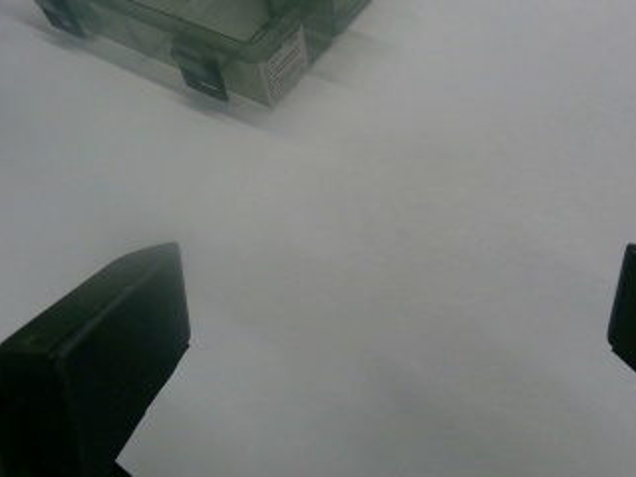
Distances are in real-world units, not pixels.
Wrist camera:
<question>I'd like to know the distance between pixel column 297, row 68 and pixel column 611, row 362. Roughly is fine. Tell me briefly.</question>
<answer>My estimate is 196mm.</answer>
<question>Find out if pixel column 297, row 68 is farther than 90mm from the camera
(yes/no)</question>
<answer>yes</answer>
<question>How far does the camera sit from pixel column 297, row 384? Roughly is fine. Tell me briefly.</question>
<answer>I'd estimate 164mm.</answer>
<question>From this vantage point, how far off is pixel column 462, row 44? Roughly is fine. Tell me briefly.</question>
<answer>About 242mm from the camera.</answer>
